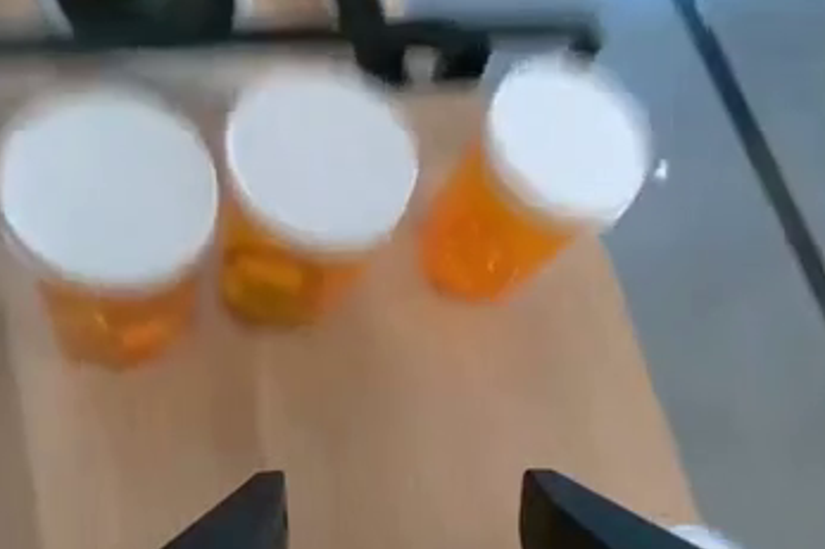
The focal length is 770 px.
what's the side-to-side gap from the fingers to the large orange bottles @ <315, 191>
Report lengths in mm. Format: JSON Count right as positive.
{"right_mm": -17}

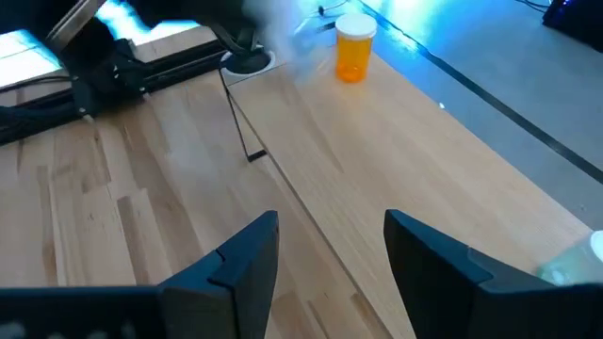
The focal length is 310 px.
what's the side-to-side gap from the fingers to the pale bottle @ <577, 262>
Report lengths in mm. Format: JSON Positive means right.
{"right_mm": 167}

